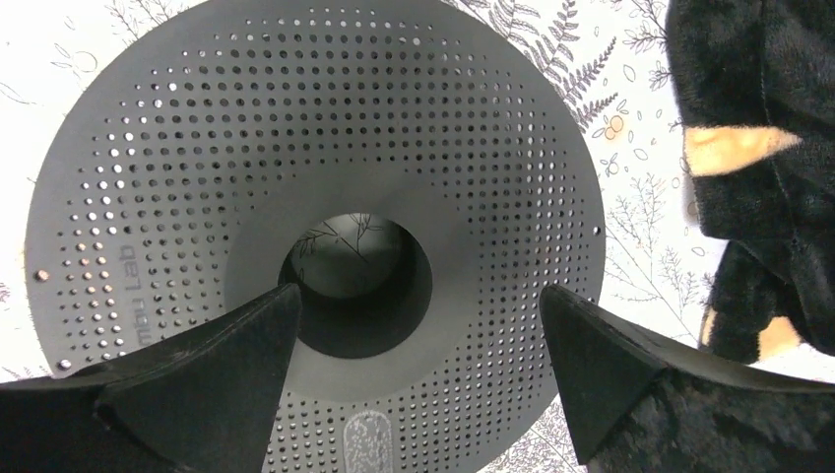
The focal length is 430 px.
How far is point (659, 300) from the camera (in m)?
0.270
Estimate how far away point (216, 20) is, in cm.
12.2
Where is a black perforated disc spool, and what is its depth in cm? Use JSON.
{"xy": [288, 113], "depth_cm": 13.2}
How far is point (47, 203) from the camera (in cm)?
12.4
